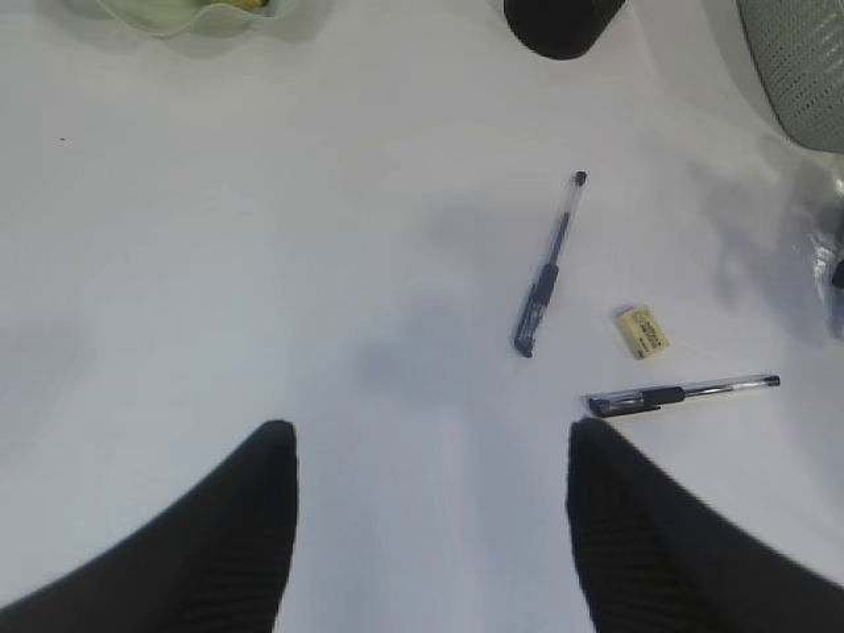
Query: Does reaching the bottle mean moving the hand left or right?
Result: right
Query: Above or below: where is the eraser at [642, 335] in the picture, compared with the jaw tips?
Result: above
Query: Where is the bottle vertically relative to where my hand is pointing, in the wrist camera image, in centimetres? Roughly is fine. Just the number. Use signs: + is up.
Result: 8
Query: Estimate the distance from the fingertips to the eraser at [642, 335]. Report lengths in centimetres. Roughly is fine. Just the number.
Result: 34
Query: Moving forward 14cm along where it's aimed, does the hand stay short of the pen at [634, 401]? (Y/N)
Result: Y
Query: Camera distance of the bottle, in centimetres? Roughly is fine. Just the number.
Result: 48
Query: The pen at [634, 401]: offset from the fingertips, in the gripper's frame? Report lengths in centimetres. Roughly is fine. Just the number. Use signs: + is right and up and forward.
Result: 13, -14, 26
